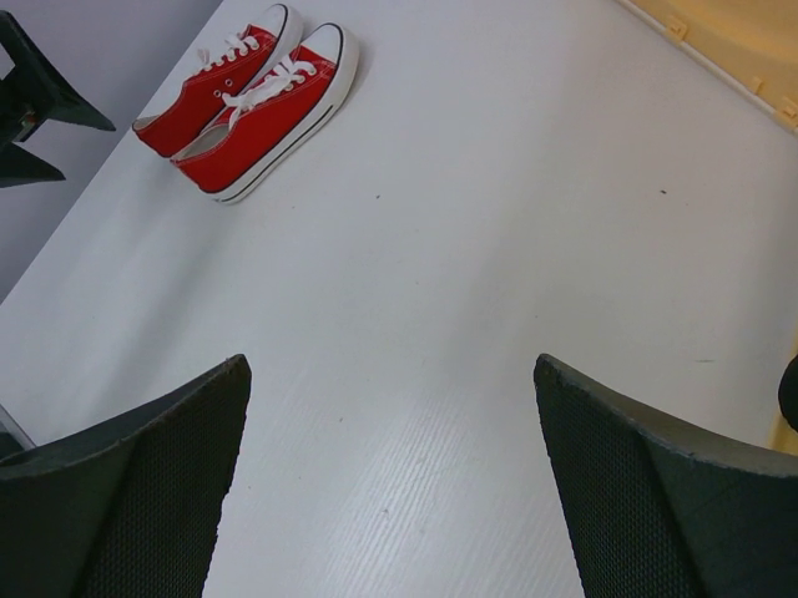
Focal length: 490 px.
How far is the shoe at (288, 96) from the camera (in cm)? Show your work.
True size ≈ 24.1 cm
Endpoints: (196, 182), (353, 37)
Size in the image = √((353 - 196)² + (182 - 37)²) = 214 px
Distance from the camera = focal length · true size / size in the image = 490 · 24.1 / 214 = 55.2 cm
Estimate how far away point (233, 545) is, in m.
0.408
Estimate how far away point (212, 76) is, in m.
0.573
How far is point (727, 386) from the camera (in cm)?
32.7
